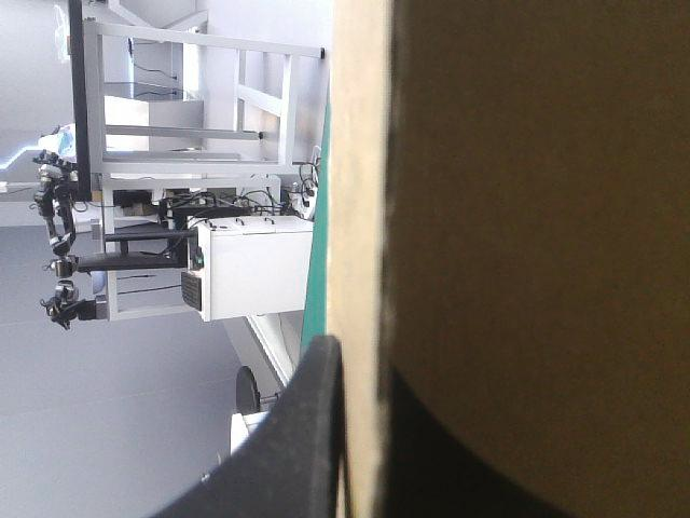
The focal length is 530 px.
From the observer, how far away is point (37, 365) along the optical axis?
119.15 inches

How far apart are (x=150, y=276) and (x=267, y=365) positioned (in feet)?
2.966

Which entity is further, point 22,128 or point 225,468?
point 22,128

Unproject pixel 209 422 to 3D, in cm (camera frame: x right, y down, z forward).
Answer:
(-73.0, 105.8, 298.2)

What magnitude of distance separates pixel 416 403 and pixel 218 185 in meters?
2.698

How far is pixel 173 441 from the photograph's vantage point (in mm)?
2821

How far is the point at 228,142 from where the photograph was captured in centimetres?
322.7

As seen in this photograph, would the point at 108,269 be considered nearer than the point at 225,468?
No

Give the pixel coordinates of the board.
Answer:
(538, 216)

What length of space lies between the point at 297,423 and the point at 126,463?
117.87 inches

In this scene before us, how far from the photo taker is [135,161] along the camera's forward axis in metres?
2.588

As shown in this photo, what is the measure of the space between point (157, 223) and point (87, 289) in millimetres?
488

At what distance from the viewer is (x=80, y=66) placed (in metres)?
2.104

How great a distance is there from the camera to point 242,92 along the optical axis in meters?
2.992

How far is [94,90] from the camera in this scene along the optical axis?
7.305ft

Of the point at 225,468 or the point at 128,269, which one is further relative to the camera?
the point at 128,269

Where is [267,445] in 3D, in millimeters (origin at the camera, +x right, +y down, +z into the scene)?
(-10, 30, 76)

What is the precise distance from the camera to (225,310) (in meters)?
2.491
